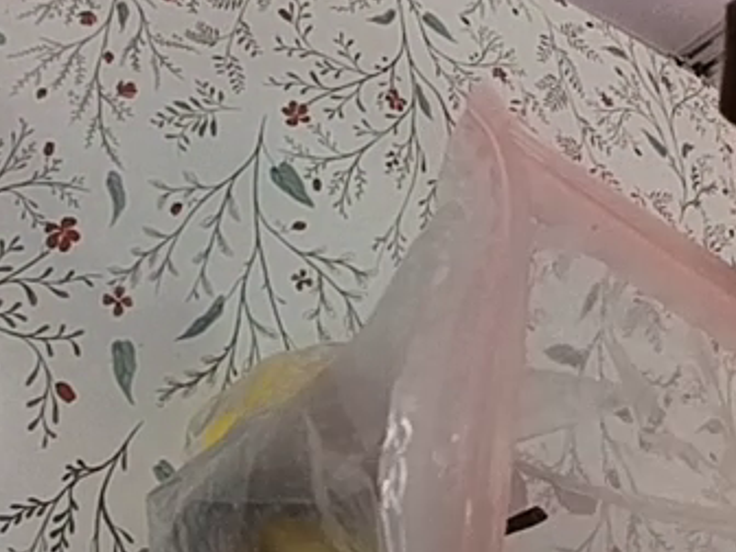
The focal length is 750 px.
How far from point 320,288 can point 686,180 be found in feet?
1.243

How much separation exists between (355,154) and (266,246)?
0.299 feet

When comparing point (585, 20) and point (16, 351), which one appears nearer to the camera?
point (16, 351)

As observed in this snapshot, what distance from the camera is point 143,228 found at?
38.3 centimetres

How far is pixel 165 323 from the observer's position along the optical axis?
37.0 cm

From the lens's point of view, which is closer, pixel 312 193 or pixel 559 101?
pixel 312 193

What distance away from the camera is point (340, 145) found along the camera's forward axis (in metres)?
0.460

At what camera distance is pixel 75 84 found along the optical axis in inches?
15.50

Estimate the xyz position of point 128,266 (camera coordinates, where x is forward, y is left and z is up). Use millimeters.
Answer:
(372, 124, 6)

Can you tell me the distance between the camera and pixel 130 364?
355 mm

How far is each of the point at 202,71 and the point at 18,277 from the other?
0.556 ft

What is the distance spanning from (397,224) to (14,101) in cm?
23.7

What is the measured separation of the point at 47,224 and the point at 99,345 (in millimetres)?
70

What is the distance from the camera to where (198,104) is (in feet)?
1.394

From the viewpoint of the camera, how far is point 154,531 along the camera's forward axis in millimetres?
329

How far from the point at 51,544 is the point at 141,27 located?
299 millimetres

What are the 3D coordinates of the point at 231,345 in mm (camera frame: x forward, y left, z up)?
(382, 71, -35)

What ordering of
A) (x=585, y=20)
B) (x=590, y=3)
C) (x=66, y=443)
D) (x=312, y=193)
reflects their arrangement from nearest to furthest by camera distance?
1. (x=66, y=443)
2. (x=312, y=193)
3. (x=585, y=20)
4. (x=590, y=3)

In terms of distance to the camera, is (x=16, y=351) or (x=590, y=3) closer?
(x=16, y=351)

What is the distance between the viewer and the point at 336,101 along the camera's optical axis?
471 mm

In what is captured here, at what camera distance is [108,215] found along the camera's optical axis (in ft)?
1.235

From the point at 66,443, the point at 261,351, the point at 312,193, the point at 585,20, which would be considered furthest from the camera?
the point at 585,20

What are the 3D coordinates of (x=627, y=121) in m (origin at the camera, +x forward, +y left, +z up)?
(0.607, -0.221, 0.135)
